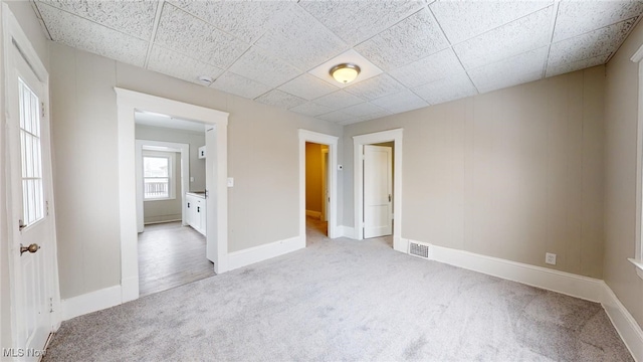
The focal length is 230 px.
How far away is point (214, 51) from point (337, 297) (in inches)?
108

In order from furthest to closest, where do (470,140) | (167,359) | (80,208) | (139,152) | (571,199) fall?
(139,152), (470,140), (571,199), (80,208), (167,359)

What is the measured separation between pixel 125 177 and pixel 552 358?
3977mm

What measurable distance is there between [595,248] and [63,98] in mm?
5422

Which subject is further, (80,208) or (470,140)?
(470,140)

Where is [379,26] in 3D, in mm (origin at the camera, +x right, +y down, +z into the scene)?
(451, -1205, 1793)

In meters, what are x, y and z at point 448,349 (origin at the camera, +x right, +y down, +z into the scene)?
(0.97, 1.28, 1.74)

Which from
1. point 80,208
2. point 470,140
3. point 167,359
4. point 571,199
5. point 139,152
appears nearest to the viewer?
point 167,359

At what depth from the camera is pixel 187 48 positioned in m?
2.10

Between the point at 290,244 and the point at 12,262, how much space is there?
10.1 ft

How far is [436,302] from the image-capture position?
2.40m

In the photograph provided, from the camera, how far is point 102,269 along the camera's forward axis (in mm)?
2277

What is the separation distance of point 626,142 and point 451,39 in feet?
5.45

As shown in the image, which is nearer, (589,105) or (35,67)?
(35,67)

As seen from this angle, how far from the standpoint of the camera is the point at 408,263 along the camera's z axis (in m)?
3.45

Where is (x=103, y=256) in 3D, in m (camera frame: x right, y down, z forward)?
(-2.17, 0.76, 2.29)

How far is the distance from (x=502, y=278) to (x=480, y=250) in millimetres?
383

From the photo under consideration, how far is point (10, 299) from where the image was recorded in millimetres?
1166

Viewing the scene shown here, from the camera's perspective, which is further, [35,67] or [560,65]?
[560,65]

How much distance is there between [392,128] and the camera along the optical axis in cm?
417

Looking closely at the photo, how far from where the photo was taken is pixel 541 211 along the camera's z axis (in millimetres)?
2744

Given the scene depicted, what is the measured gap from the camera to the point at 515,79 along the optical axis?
107 inches

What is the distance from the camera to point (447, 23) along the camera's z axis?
1761 mm
